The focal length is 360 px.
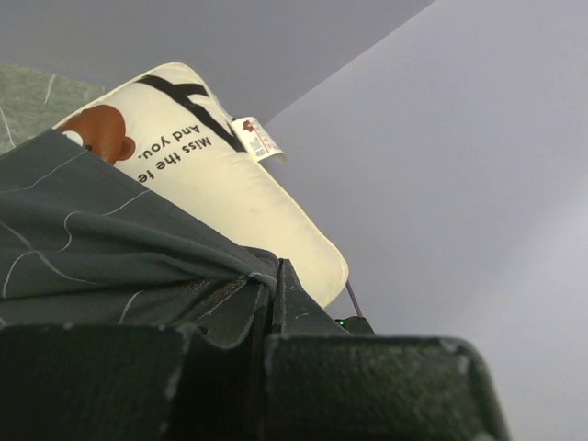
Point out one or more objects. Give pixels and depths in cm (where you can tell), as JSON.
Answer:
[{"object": "pillowcase", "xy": [92, 239]}, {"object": "small sewn tag", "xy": [255, 138], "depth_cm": 36.2}]

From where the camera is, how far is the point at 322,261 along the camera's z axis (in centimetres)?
32.9

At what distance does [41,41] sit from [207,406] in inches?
27.35

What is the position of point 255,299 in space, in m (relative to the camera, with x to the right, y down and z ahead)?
(-0.010, 0.021, 0.097)

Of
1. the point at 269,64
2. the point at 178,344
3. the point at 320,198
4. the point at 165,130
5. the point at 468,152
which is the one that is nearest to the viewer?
the point at 178,344

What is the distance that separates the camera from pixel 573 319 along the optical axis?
0.572 m

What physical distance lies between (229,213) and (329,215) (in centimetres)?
58.1

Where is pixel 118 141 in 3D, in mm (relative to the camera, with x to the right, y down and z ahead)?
(-148, -70, 305)

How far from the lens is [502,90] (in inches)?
24.78

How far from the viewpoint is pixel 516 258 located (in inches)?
24.44

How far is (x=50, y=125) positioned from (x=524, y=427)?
0.949 m

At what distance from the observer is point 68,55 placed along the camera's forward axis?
585mm

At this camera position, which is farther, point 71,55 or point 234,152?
point 71,55

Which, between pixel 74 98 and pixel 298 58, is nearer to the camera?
pixel 74 98

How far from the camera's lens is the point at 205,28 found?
0.612 meters

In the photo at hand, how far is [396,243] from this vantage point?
0.761 metres

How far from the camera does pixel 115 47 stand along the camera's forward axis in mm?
595

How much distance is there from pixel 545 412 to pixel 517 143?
45.9cm
